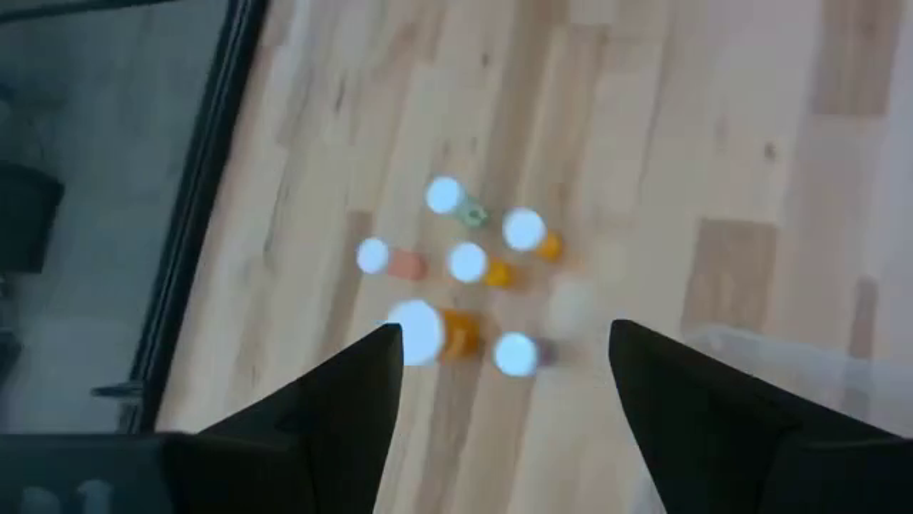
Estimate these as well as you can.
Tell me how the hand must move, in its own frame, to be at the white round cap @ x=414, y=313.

Left by 42 millimetres; down by 86 millimetres; forward by 190 millimetres

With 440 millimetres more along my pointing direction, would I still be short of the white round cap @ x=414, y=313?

No

